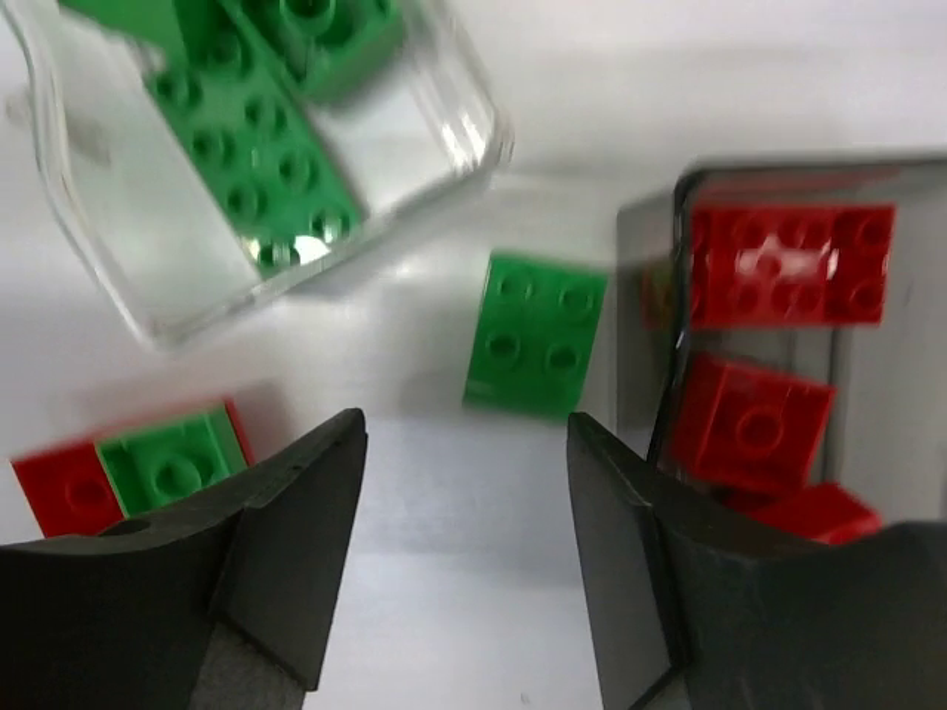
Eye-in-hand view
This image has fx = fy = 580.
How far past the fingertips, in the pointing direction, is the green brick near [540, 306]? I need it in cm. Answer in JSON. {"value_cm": 2.6}
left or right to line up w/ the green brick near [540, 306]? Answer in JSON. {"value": "right"}
